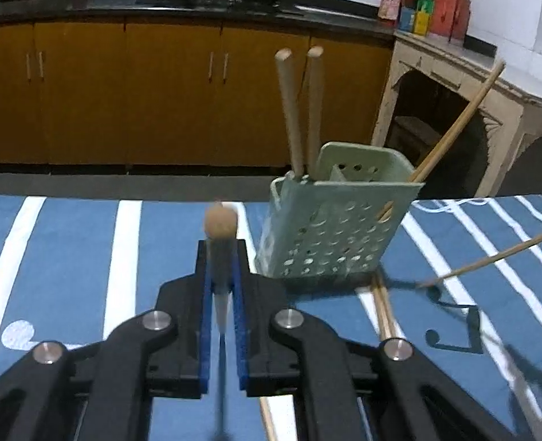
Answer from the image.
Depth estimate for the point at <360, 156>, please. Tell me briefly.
About 34 cm from the camera.
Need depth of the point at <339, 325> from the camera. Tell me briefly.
Somewhere near 34 cm.
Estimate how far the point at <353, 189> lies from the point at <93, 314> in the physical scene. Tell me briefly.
About 26 cm.
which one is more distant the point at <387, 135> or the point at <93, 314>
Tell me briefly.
Looks like the point at <387, 135>.
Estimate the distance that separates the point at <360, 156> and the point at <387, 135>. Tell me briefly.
approx 138 cm
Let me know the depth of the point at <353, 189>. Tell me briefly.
Close to 29 cm.
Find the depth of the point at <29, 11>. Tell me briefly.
Roughly 94 cm.
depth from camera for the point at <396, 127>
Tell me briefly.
Somewhere near 146 cm.
